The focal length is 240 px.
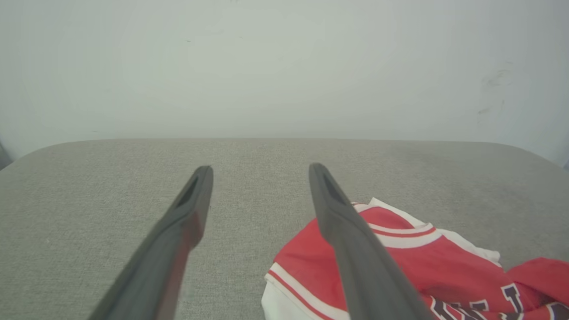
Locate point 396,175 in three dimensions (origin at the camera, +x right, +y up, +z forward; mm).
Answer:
(180, -25, 402)

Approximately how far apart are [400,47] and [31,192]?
0.789m

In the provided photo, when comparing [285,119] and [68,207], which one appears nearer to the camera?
[68,207]

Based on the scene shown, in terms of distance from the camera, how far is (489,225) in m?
0.324

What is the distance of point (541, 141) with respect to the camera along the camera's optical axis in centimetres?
85.6

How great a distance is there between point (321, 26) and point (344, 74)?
0.132 m

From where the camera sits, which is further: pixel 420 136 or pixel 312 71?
pixel 420 136

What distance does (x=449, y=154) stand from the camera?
49.6 cm

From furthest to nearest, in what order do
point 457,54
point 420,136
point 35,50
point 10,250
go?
point 420,136 → point 457,54 → point 35,50 → point 10,250

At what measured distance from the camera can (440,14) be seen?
588mm

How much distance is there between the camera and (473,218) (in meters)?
0.331

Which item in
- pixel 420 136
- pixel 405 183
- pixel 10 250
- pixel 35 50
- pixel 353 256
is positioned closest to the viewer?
pixel 353 256

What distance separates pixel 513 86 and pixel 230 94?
82.9cm

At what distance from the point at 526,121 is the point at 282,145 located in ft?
2.852

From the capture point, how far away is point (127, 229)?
0.267 meters

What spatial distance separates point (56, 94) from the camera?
55.7 cm

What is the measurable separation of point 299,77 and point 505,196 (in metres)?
0.470

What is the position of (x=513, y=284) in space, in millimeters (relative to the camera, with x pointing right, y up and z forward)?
(197, -108, 210)

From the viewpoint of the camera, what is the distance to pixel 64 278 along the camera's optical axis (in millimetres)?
214

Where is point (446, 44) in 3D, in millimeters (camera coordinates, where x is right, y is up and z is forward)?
(418, 298, 630)

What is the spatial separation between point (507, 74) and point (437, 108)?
0.217 m

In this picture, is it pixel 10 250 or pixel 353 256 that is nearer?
pixel 353 256

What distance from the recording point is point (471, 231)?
31.1 centimetres
